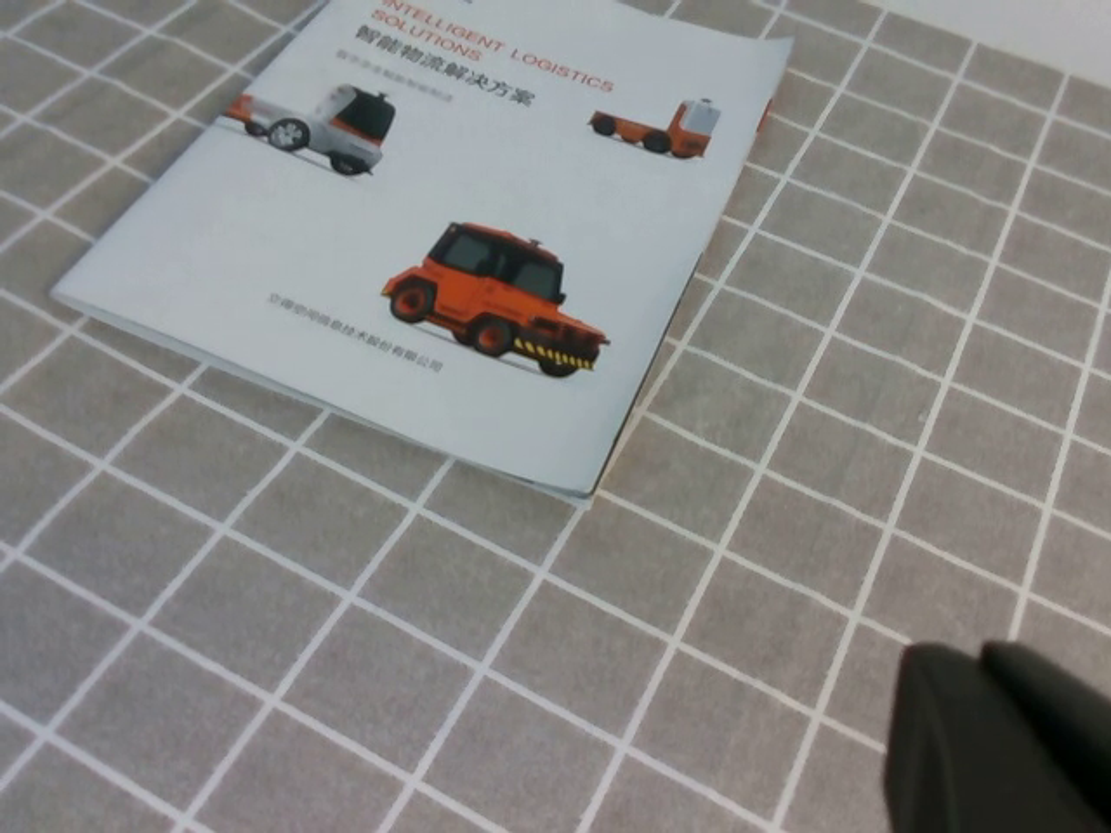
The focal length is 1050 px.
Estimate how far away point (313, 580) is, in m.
0.342
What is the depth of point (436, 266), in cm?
42.3
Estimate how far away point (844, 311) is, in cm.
43.5
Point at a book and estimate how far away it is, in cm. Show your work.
Location: (438, 233)
Endpoints: (235, 100), (689, 275)
Size in the image = √((689 − 235)² + (275 − 100)²) = 487 px
Real size ≈ 21.3 cm
Depth = focal length × real size ÷ size in the image = 1050 × 21.3 ÷ 487 = 45.9 cm
